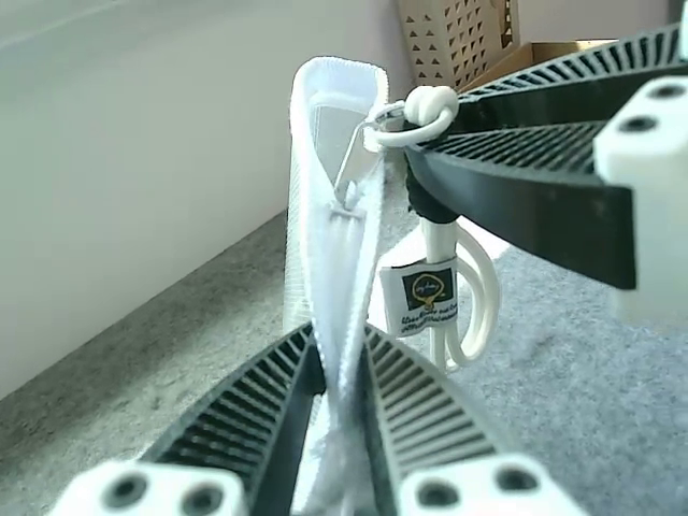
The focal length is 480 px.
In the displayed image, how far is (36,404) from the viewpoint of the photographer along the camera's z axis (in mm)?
400

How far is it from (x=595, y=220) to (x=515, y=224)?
0.058ft

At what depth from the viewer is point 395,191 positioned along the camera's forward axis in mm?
514

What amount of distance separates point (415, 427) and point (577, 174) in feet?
0.171

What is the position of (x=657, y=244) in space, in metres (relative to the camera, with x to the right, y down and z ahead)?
(0.049, -0.002, 0.076)

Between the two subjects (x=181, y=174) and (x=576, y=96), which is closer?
(x=576, y=96)

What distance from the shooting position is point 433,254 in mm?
160

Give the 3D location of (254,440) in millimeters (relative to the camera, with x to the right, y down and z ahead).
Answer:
(-16, 34, 89)

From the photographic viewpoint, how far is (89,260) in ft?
1.417

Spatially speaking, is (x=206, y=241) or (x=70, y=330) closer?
(x=70, y=330)

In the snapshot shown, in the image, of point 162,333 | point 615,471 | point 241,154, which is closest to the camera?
point 615,471

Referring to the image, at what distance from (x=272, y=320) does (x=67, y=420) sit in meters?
0.172

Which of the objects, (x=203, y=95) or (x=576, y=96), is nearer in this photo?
(x=576, y=96)

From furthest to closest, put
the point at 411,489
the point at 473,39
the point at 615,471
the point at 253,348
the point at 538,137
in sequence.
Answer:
the point at 473,39
the point at 253,348
the point at 615,471
the point at 538,137
the point at 411,489

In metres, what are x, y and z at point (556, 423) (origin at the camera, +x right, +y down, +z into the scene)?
(0.114, 0.090, 0.260)

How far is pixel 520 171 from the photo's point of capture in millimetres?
92

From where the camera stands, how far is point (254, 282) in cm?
45.4

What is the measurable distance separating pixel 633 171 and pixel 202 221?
1.507ft

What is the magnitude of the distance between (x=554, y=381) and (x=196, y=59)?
1.275 ft

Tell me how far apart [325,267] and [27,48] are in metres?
0.356

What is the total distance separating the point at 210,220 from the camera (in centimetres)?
49.7

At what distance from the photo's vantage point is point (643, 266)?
79 millimetres

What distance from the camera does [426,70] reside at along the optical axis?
23.08 inches
